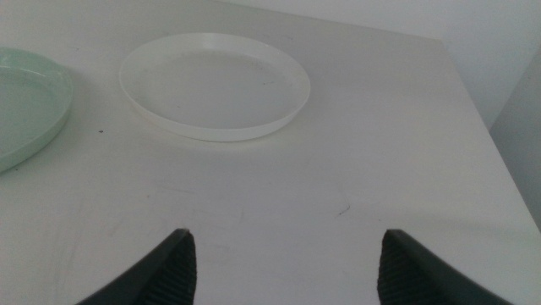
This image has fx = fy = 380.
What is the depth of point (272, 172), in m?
0.324
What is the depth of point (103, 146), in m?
0.319
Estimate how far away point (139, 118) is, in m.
0.353
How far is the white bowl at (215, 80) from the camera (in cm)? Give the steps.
Real size ≈ 18.6 cm
Opposite edges: (119, 83), (309, 91)
Size in pixels = √((309 - 119)² + (91 - 83)²) = 190 px
Distance from the camera = focal length × real size / size in pixels = 380 × 18.6 / 190 = 37.2 cm
